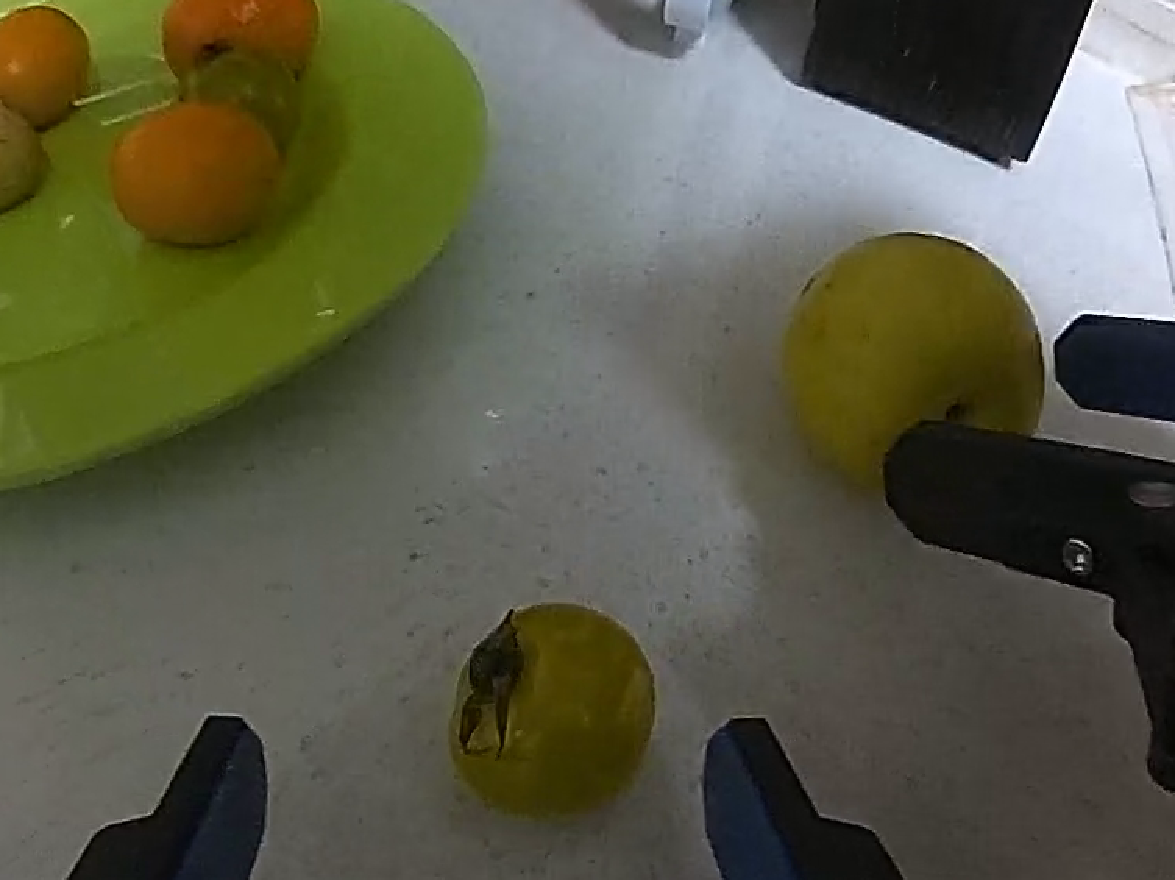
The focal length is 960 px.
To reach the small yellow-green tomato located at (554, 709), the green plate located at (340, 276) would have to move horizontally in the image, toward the right.
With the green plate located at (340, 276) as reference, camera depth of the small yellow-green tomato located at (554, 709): closer.
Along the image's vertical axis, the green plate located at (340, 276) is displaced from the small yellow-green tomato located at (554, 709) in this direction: up.
